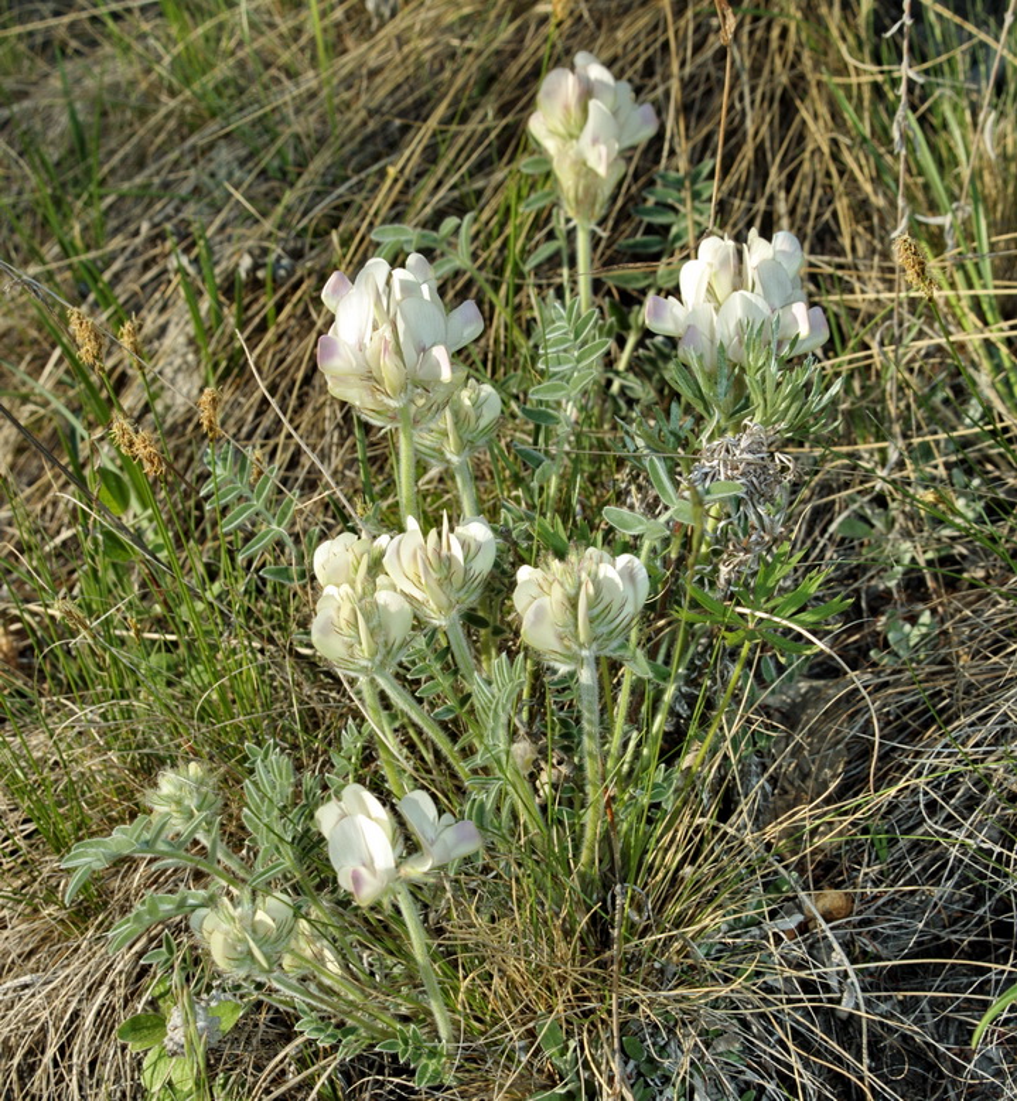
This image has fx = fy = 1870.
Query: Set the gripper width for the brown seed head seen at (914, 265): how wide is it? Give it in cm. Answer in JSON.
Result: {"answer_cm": 0.8}
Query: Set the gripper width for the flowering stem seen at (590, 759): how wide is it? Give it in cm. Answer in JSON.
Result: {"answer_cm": 0.4}
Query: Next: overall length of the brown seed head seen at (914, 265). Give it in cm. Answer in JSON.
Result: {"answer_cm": 1.9}
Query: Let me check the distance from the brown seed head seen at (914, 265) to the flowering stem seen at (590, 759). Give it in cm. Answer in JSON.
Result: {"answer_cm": 16.4}
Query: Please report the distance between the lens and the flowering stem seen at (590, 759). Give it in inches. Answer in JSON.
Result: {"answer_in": 19.6}
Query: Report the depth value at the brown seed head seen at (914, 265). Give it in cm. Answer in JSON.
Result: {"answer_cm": 52.1}
